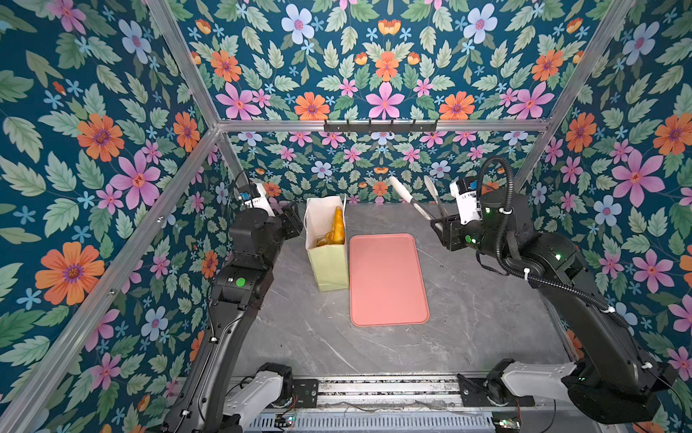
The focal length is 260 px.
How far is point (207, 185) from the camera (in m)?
0.94
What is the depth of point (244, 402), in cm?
50.9
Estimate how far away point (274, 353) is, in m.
0.84
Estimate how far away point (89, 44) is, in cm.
54.5
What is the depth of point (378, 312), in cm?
90.7
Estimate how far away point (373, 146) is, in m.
1.04
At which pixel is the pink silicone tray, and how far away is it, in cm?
(387, 284), 97.2 cm
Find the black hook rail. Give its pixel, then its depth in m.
(347, 128), 0.937 m
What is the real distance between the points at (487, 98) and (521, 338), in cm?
80.1
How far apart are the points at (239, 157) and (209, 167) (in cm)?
14.8
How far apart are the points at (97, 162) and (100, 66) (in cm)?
21.0
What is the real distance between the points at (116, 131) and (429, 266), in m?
0.98
